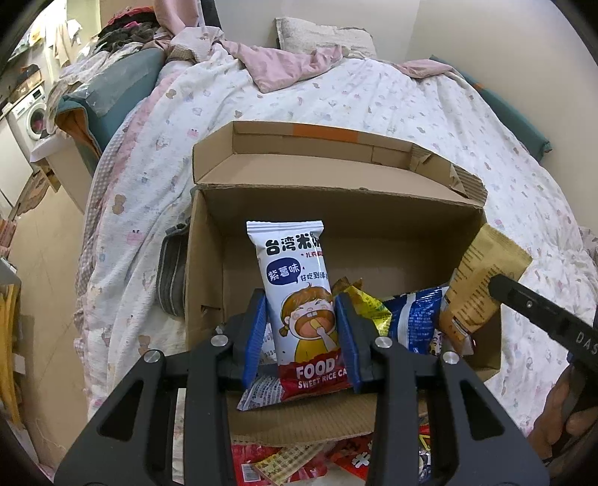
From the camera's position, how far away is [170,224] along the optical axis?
11.01 inches

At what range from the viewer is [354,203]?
0.184 m

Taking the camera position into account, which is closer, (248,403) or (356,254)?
(248,403)

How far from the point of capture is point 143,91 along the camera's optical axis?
0.354 meters

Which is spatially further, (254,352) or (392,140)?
(392,140)

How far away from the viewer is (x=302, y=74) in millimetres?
581

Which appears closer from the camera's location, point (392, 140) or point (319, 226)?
point (319, 226)

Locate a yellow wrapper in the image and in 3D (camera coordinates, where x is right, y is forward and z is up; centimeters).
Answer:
(366, 303), at (5.3, 17.3, -5.0)

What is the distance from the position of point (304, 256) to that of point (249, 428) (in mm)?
135

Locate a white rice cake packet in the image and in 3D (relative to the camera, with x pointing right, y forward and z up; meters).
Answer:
(299, 299), at (-0.001, 0.109, -0.029)

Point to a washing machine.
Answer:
(31, 116)

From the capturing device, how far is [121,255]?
23.3cm

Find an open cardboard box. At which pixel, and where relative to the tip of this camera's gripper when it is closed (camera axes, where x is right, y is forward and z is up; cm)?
(336,209), offset (3.1, 6.3, 6.1)

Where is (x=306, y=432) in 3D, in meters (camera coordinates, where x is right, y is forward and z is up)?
(0.004, 0.121, -0.137)

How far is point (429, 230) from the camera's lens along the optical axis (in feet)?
0.817

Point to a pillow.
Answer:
(318,36)

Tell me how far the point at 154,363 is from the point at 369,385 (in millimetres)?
74

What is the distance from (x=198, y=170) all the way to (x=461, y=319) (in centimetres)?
23.7

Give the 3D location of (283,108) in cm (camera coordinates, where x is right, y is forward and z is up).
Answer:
(-3.9, 45.6, 29.3)

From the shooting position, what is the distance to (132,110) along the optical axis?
29.7cm

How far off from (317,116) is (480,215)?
1.306 ft

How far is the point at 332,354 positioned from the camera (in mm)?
104

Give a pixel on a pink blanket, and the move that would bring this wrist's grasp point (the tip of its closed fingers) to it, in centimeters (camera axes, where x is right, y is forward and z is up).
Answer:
[287, 63], offset (-4.1, 45.8, 60.8)
